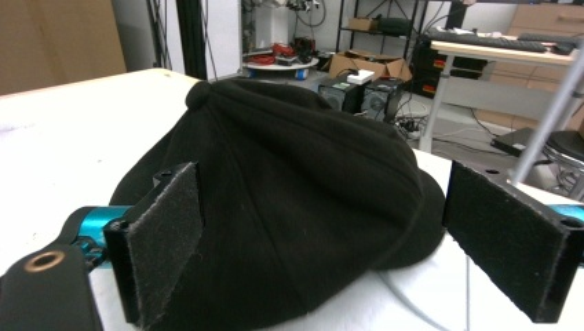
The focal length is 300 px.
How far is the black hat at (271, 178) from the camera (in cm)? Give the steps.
Real size ≈ 13.7 cm
Edge pixels: (246, 80), (306, 312)
Apparent size = √((306 − 246)² + (312 − 80)²) = 240 px
Distance = focal length × real size ÷ apparent size = 300 × 13.7 ÷ 240 = 17.1 cm
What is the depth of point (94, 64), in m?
1.713
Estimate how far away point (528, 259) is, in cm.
6.9
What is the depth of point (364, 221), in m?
0.161
